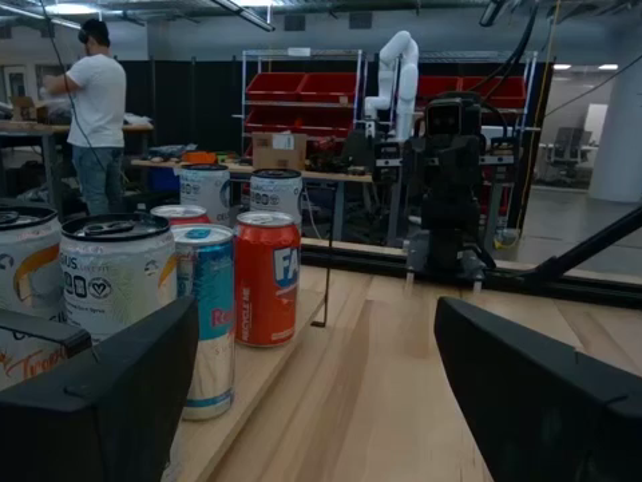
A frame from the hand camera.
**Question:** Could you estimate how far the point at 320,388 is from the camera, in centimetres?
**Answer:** 43.3cm

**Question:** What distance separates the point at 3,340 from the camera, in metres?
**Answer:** 0.207m

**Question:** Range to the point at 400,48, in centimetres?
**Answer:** 233.8cm

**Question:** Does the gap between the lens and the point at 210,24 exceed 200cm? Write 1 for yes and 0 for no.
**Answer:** 1

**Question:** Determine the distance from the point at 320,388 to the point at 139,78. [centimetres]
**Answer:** 459.1cm

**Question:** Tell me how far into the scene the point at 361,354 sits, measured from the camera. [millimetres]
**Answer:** 505mm

